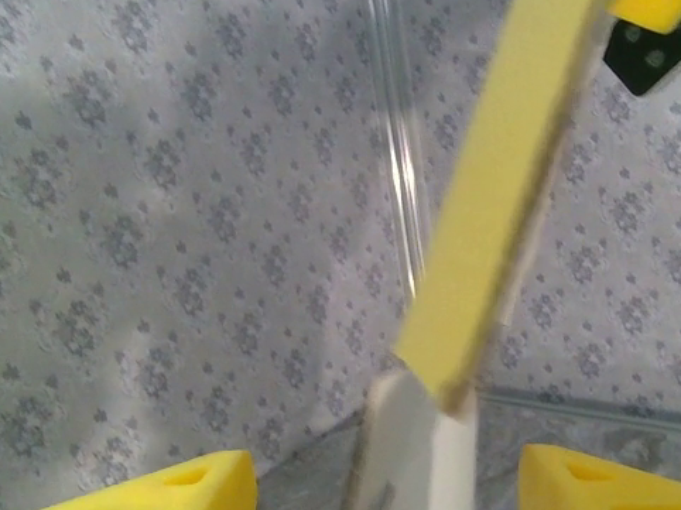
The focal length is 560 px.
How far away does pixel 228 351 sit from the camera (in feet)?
1.994

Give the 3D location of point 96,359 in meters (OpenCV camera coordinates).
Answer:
(-0.217, 0.094, 0.504)

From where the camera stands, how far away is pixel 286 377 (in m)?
0.668

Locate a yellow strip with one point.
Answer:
[509,171]

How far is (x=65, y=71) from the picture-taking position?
1.616 feet

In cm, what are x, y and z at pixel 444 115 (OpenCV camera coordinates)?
(14.6, -19.5, 77.2)

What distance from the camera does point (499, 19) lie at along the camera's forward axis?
693 millimetres

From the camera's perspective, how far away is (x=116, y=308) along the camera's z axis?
0.519 metres

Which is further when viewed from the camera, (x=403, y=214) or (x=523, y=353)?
(x=403, y=214)

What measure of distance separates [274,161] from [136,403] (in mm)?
307

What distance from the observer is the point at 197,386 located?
57.8 centimetres

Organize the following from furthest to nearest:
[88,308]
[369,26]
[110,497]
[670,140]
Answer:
[369,26] → [670,140] → [88,308] → [110,497]

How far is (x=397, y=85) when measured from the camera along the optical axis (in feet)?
2.622

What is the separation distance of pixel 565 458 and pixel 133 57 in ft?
1.824

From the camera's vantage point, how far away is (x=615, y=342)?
0.684 m

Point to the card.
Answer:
(417, 497)

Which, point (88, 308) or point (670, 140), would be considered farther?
point (670, 140)

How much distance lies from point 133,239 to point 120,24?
0.200 metres

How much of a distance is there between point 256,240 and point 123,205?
157 millimetres
